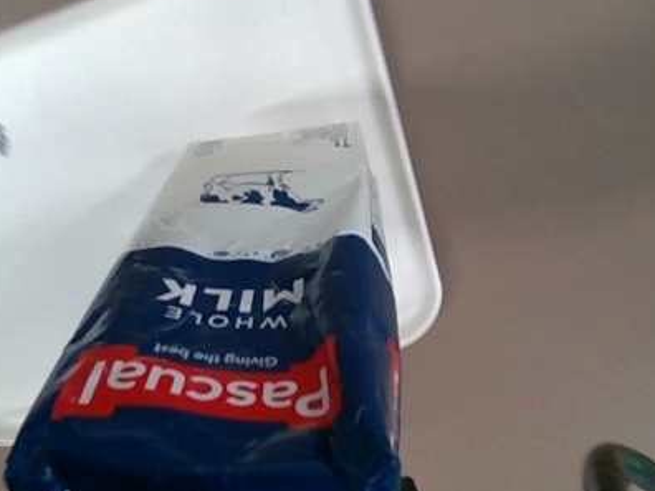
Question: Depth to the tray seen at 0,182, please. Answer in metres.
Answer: About 0.310m from the camera.

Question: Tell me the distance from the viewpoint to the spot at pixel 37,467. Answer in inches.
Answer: The depth is 3.9in.

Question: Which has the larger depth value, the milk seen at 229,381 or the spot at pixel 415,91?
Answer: The spot at pixel 415,91.

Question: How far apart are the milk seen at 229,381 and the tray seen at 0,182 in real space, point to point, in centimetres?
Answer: Just about 24.9cm.

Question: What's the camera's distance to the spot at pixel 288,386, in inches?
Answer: Depth: 4.6in.

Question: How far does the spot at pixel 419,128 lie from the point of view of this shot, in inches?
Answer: Approximately 12.4in.

